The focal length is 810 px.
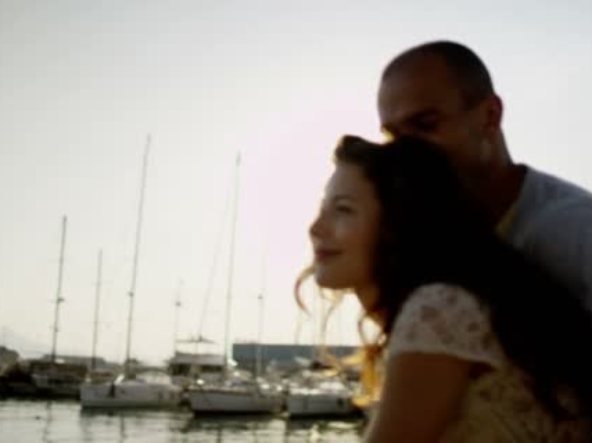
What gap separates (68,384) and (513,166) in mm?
63157

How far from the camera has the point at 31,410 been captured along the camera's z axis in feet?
160

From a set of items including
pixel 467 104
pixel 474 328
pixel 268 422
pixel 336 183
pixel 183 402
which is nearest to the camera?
pixel 474 328

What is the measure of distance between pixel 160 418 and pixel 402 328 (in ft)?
154

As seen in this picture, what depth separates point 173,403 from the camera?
2138 inches

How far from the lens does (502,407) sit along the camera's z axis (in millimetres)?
1776

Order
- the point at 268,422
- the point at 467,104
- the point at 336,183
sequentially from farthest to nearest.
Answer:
the point at 268,422
the point at 467,104
the point at 336,183

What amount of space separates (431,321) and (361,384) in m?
0.94

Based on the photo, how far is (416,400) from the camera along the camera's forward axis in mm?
1713

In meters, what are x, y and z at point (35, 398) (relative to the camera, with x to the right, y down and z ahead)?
(-19.04, 12.92, 58.76)

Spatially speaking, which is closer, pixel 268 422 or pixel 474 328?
pixel 474 328

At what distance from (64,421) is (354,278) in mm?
43963

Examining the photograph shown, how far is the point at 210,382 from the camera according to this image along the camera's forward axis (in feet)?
186

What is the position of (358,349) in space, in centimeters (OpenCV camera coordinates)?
(19, 40, 250)

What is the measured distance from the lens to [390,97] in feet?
9.22

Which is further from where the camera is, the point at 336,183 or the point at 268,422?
the point at 268,422

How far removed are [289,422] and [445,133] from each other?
45159 millimetres

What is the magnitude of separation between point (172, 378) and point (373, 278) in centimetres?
6464

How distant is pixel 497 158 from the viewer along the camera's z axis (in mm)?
2725

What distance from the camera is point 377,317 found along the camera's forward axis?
83.1 inches

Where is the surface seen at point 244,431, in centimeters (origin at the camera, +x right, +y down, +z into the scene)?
(-256, 1050, 4027)

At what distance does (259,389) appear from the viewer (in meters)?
49.3
